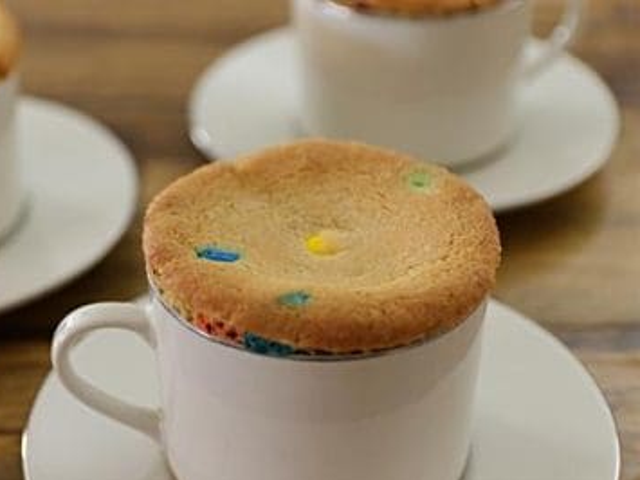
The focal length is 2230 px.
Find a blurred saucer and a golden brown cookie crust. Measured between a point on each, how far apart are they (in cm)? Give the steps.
Blurred saucer: pixel (503, 177), depth ~ 72.9 cm
Golden brown cookie crust: pixel (323, 246), depth ~ 57.7 cm
Gap across the image ~ 7.0 cm
Depth gap = 72.9 - 57.7 = 15.2 cm
Distance = sqrt(gap across the image**2 + depth gap**2) = sqrt(7.0**2 + 15.2**2) = 16.7 cm
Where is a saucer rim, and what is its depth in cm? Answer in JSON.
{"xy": [496, 206], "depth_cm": 70.7}
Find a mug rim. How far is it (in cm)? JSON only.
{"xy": [314, 358], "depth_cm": 54.2}
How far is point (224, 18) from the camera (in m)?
0.859
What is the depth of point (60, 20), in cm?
86.2
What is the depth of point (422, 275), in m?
0.556
